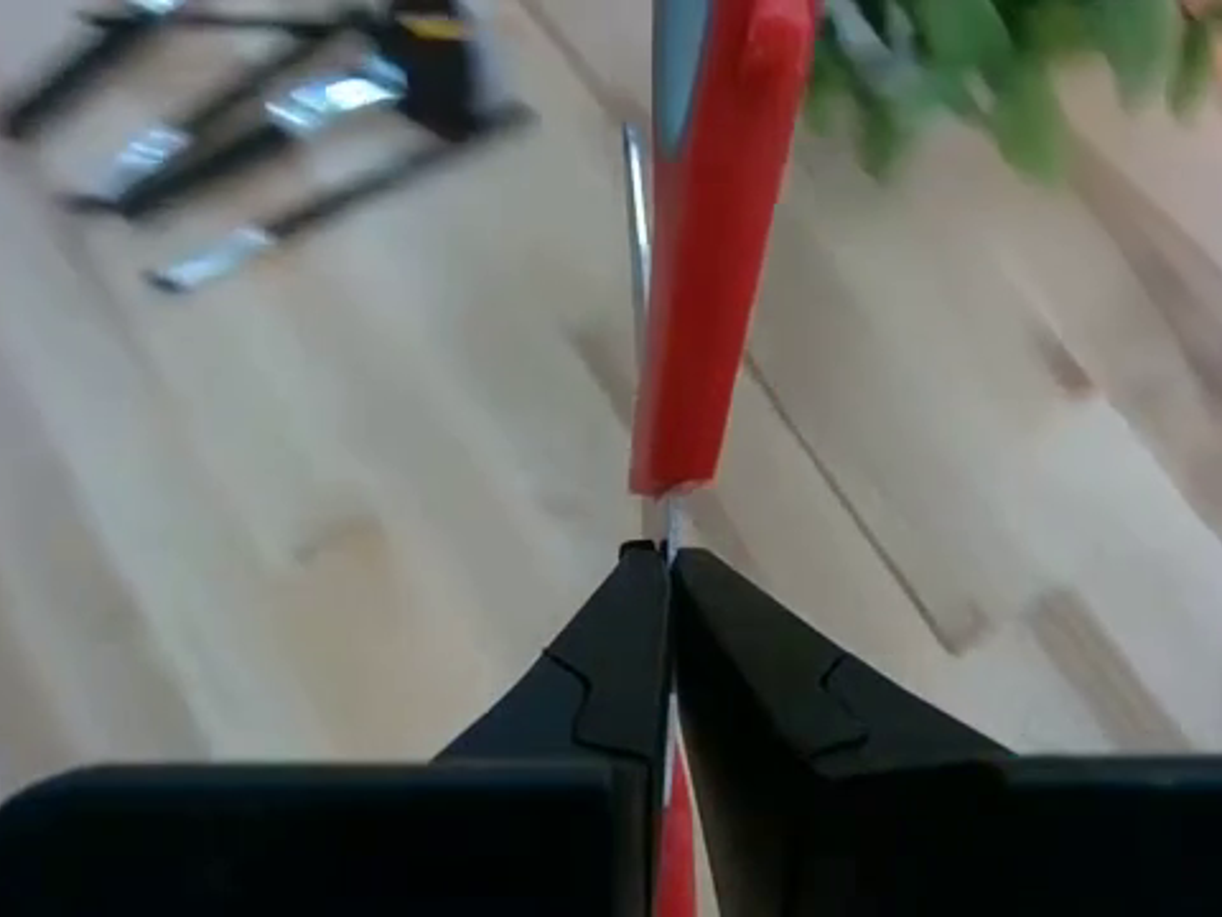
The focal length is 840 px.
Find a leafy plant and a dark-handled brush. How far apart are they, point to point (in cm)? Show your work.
Leafy plant: at (920, 59), depth ~ 19.0 cm
Dark-handled brush: at (258, 238), depth ~ 30.3 cm
Difference across the image ~ 20.0 cm
Depth difference = 30.3 - 19.0 = 11.3 cm
Total distance = sqrt(difference across the image**2 + depth difference**2) = sqrt(20.0**2 + 11.3**2) = 23.0 cm
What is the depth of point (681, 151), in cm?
8.6
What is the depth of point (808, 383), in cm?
27.3
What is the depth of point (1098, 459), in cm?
25.9
